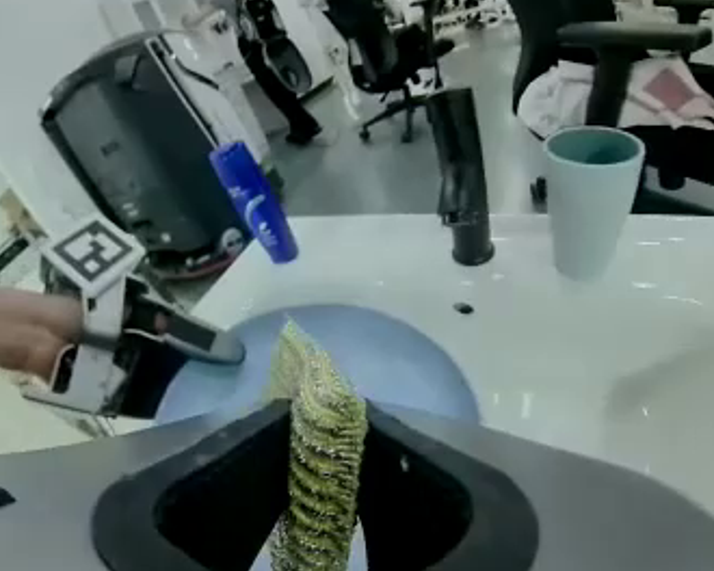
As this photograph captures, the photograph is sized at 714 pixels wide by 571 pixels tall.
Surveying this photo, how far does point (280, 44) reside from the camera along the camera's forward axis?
6.129ft

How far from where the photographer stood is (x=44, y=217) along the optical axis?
1.03 meters

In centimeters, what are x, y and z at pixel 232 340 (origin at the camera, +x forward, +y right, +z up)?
(28.4, -11.2, -5.2)

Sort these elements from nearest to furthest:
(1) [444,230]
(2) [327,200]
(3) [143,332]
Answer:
(3) [143,332] → (1) [444,230] → (2) [327,200]

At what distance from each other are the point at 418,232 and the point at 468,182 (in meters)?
0.17

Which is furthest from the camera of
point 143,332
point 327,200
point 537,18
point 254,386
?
point 327,200

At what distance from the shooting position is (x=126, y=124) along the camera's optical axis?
94.2 centimetres

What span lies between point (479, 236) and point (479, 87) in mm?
2335

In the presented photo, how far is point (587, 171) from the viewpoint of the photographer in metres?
0.21

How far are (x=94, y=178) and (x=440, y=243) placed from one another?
1519mm

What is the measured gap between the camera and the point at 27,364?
17.7 cm

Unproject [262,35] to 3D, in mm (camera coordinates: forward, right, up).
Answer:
(1772, -612, 1687)

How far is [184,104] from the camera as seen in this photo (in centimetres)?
111.6

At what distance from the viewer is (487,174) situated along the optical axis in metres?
1.35

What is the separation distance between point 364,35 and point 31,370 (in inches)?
74.08

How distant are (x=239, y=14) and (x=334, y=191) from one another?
4.936ft

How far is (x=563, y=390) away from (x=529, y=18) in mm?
699

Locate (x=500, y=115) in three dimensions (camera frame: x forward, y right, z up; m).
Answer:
(1.668, 0.848, 0.950)

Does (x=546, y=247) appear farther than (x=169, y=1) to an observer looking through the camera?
No

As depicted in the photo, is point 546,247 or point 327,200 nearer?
point 546,247

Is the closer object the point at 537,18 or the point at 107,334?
the point at 107,334

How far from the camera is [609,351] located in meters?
0.24

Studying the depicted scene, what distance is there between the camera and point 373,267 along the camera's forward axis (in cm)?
40.3
